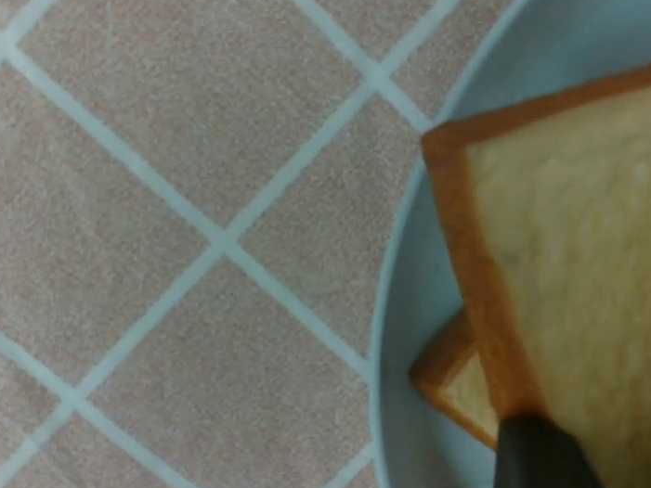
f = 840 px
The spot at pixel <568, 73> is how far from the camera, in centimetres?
15.0
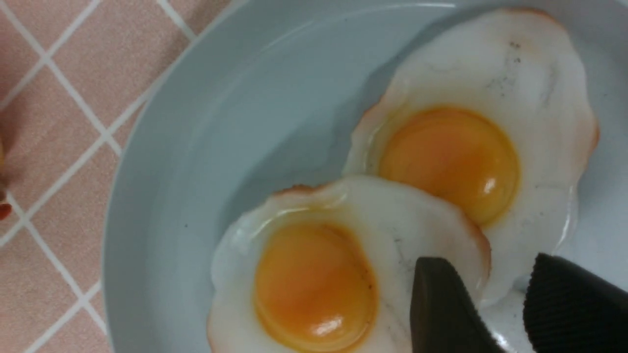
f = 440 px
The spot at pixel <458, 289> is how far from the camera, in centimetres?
9.9
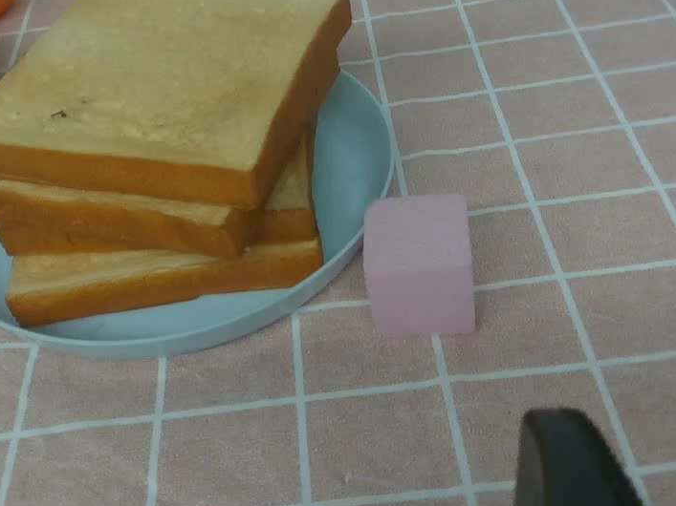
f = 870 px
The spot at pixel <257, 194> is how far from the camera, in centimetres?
28.2
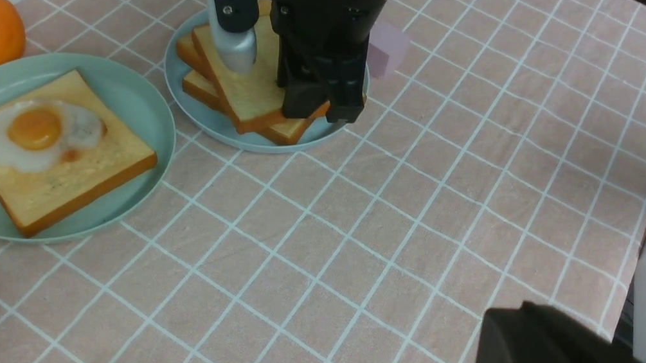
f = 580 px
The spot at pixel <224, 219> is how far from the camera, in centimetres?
47.4
